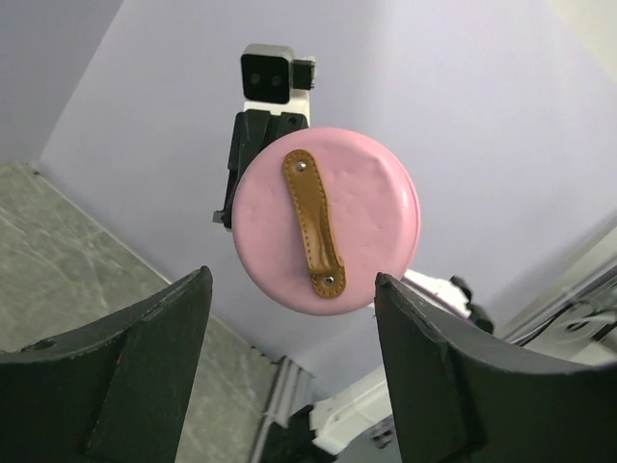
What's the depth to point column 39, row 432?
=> 5.9cm
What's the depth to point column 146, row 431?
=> 9.2cm
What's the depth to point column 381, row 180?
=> 19.3cm
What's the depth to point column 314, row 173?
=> 19.8cm
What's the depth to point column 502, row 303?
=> 80.6cm
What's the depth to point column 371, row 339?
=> 86.7cm
